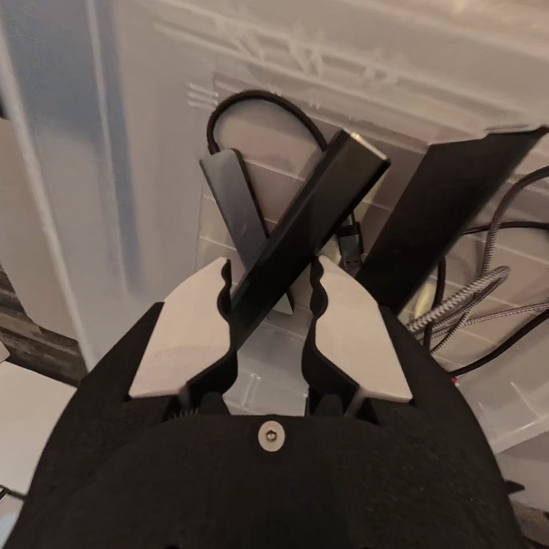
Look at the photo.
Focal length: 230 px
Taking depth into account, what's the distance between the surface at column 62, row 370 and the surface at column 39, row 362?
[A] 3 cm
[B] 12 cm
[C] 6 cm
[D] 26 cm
D
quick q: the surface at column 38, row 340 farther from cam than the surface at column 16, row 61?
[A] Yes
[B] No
A
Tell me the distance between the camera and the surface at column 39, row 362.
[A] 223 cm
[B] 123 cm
A
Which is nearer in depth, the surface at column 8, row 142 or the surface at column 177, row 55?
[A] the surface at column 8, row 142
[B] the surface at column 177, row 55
B
